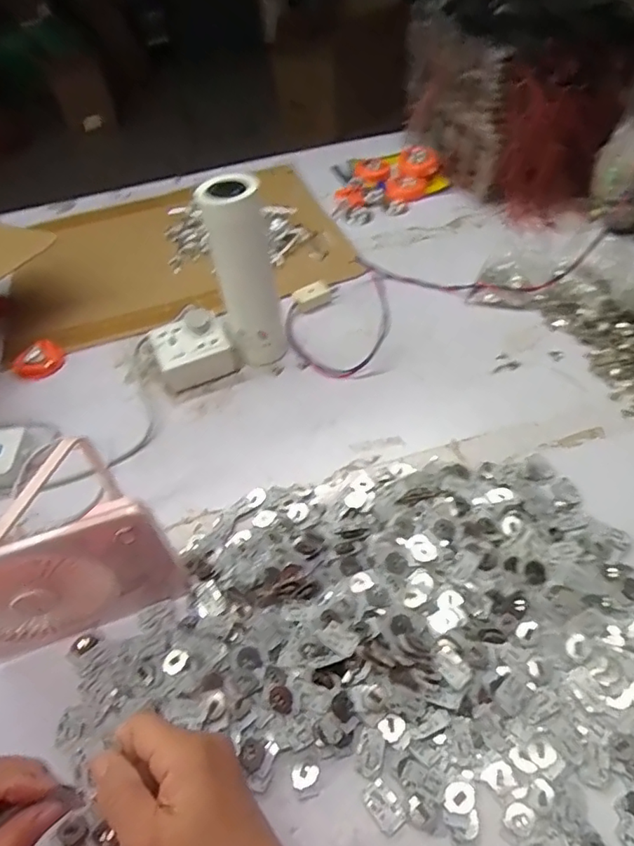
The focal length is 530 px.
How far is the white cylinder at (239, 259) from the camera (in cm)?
61.1
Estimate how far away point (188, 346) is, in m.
0.650
